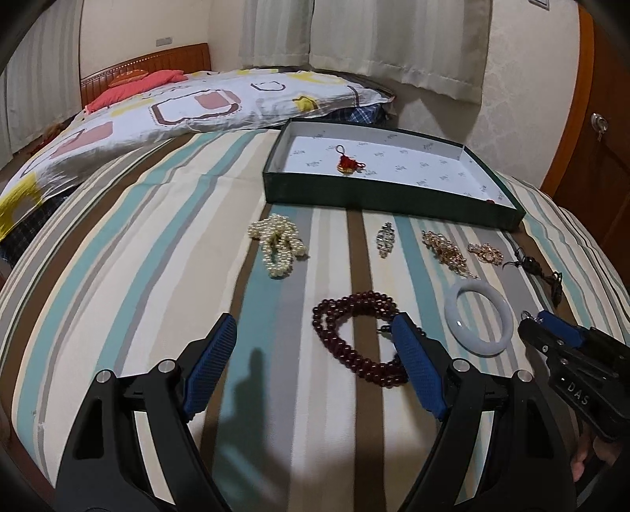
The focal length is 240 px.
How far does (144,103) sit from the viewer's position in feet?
1.856

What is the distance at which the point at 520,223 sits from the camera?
0.263m

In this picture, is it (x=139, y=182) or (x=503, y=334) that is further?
(x=139, y=182)

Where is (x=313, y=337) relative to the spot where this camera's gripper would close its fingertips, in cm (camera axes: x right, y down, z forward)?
(0.0, 1.7, 1.4)

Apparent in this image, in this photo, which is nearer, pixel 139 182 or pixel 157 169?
pixel 139 182

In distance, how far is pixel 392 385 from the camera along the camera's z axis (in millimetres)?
123

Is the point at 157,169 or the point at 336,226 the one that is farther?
the point at 157,169

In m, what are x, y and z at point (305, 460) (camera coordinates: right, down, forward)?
(-0.004, 0.106, 0.091)

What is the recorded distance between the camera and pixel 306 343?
0.141 m

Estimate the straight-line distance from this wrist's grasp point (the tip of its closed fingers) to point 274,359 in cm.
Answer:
3.6

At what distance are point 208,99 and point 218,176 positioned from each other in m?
0.502

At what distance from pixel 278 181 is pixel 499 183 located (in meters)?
0.324

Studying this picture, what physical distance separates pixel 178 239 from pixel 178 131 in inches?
16.79

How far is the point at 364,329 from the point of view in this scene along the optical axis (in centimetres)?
15.0

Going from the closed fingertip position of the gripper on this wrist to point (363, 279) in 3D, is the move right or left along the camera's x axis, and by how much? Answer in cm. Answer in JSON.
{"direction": "right", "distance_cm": 3.7}

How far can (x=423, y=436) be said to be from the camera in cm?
9.9

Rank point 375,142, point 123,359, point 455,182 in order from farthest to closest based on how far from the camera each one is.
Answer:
point 375,142 → point 455,182 → point 123,359

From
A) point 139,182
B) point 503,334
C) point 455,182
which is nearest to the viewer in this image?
point 503,334

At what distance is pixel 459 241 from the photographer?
0.222 m

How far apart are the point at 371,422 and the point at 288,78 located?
3.438 ft

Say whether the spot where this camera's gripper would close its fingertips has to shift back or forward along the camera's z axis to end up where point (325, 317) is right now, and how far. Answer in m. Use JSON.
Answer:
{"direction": "forward", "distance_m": 0.023}

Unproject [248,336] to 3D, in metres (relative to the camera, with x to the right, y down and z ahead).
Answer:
(-0.041, 0.051, 0.141)

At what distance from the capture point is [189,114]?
1.634 feet

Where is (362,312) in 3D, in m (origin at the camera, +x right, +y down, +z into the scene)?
(0.032, 0.039, 0.159)

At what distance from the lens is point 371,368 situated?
12.7cm

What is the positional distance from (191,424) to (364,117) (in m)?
0.934

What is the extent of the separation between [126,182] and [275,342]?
1.108 ft
